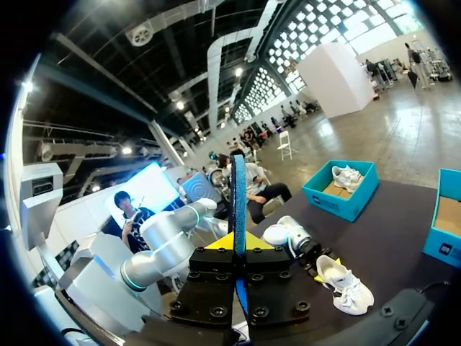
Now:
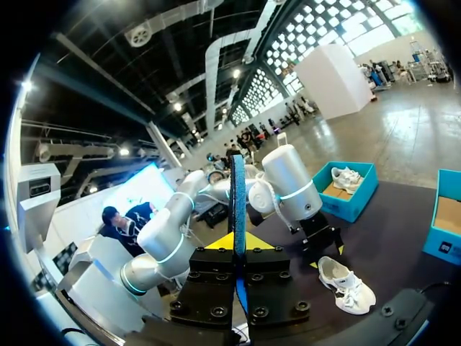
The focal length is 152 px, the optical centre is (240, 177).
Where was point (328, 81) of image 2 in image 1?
[331, 79]
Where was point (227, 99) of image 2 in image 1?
[229, 97]
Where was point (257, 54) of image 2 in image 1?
[259, 52]
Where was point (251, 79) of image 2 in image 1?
[253, 78]
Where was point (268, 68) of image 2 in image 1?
[270, 66]
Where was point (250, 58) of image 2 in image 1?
[252, 56]
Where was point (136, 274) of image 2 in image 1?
[136, 270]
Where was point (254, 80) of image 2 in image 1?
[257, 78]
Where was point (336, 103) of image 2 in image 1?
[338, 101]
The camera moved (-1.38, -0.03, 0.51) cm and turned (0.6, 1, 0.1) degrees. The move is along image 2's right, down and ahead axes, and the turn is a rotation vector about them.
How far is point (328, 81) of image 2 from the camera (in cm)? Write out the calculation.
Match in image 1: (331, 79)
Lens distortion: too large to triangulate
Depth ≈ 394.8 cm
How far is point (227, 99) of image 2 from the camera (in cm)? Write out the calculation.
Match in image 1: (229, 97)
Lens distortion: too large to triangulate
Depth ≈ 732.0 cm
